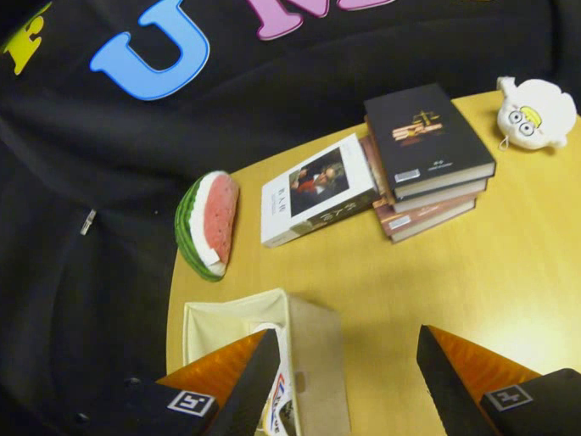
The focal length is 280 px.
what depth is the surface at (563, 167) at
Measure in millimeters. Estimated at 318 mm.
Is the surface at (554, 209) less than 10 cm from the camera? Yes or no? no
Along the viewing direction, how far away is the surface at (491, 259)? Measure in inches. Somewhere near 13.4 in.
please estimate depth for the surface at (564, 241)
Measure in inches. Roughly 10.7 in.
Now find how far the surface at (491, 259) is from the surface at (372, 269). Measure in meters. About 0.200 m.
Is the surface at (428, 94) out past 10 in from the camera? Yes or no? yes
